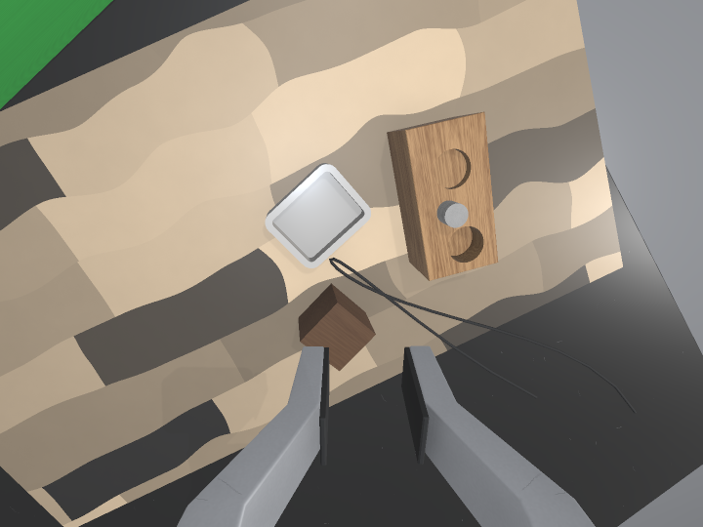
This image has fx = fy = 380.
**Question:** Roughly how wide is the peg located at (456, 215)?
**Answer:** around 2.0 centimetres

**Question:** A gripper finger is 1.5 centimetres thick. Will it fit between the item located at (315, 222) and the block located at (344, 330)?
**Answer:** yes

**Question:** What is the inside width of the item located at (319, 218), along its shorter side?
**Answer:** around 5.3 centimetres

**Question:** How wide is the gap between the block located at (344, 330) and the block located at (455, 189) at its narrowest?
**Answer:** around 6.9 centimetres

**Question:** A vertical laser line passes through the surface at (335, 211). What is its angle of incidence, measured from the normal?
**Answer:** around 0°

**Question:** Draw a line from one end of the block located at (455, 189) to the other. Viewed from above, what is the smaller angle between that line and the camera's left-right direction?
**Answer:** around 78°

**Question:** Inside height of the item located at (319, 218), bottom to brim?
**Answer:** around 1.4 centimetres

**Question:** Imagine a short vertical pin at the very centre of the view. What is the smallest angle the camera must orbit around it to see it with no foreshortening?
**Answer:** around 70°

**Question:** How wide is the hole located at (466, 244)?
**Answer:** around 3.3 centimetres

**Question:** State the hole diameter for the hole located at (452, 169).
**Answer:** around 3.2 centimetres

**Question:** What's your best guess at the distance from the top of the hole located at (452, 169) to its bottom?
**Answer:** around 0.8 centimetres

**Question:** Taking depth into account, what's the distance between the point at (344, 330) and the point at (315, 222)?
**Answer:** around 10.3 centimetres

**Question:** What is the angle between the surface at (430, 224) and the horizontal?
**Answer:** around 0°

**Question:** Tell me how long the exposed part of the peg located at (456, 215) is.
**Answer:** around 1.7 centimetres

